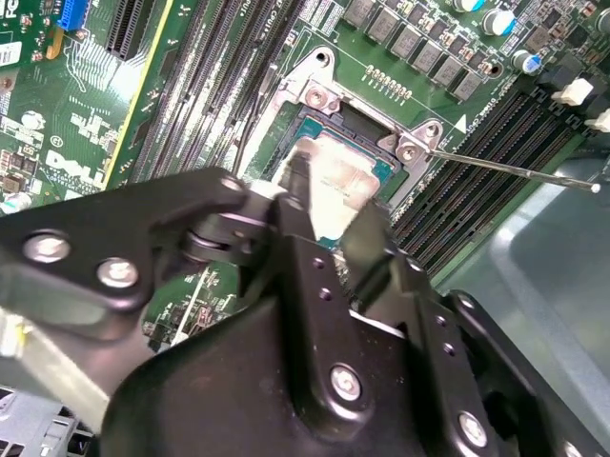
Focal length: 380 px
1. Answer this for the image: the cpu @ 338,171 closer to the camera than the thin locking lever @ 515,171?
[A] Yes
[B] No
B
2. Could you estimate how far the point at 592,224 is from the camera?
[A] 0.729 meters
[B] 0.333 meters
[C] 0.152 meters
C
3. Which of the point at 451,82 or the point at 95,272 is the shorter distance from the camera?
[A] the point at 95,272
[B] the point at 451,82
A
